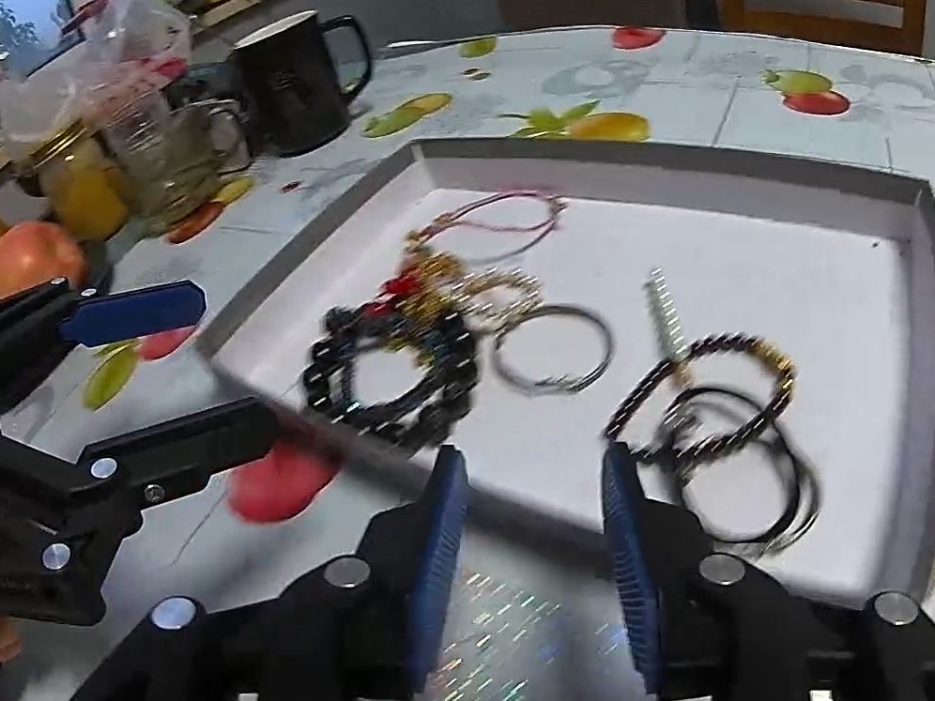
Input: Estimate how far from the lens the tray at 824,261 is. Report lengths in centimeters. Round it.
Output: The tray at 824,261 sits 24 centimeters from the camera.
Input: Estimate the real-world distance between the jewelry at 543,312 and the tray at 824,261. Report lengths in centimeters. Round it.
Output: The jewelry at 543,312 and the tray at 824,261 are 13 centimeters apart.
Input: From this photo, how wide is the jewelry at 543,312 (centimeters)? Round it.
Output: In reality, the jewelry at 543,312 is 5 centimeters wide.
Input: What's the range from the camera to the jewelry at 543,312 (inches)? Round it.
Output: Measured from the camera, the jewelry at 543,312 is 10 inches away.
